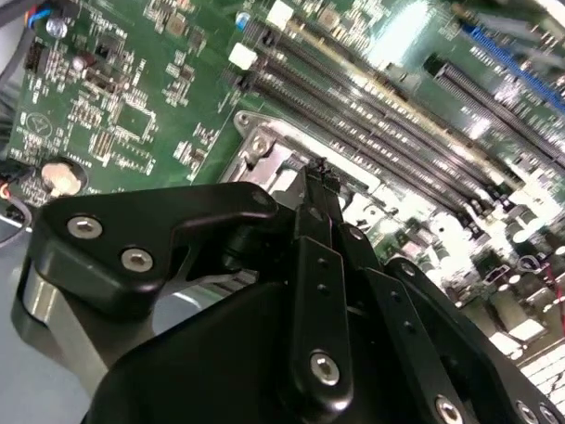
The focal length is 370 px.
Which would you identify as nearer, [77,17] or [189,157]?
[77,17]

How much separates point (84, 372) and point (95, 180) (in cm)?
15.5

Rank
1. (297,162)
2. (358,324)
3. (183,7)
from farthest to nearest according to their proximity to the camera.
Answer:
(297,162)
(183,7)
(358,324)

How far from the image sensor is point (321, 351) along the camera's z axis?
0.219ft

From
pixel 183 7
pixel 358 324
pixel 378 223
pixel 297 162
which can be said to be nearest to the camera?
pixel 358 324

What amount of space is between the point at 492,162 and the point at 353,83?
0.082 m

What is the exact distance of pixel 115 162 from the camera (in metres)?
0.192

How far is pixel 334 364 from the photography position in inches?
2.58

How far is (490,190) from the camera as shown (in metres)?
0.186

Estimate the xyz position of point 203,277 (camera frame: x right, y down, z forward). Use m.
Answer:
(-0.022, 0.019, 0.105)

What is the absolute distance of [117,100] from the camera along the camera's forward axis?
17.4 centimetres

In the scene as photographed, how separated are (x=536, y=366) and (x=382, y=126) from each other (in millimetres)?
168

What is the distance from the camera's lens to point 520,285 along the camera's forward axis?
0.221 metres

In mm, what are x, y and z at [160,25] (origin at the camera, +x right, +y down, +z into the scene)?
(-52, -79, 155)

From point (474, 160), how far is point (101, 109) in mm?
184

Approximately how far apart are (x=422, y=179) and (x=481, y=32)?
72 millimetres

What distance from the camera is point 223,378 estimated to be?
6.2 cm

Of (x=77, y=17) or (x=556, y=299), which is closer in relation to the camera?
(x=77, y=17)

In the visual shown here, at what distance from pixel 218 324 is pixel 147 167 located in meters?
0.142

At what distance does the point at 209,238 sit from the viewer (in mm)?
100

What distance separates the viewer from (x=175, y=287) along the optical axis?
0.319 feet

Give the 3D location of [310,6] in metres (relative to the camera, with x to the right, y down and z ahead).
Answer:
(0.011, -0.084, 0.148)

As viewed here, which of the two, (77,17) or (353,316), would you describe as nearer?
(353,316)
